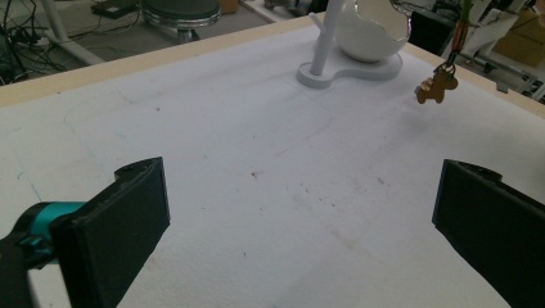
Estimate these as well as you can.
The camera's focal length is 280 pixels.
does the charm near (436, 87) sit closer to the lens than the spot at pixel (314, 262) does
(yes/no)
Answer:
no
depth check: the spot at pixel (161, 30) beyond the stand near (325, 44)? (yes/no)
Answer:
yes
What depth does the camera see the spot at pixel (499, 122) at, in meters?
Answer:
0.457 meters.
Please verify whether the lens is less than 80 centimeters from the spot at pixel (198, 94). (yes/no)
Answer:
yes
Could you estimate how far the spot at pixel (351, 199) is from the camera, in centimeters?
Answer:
Depth: 29.6 centimeters.
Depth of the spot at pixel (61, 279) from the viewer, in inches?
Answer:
I'd estimate 8.0 inches.
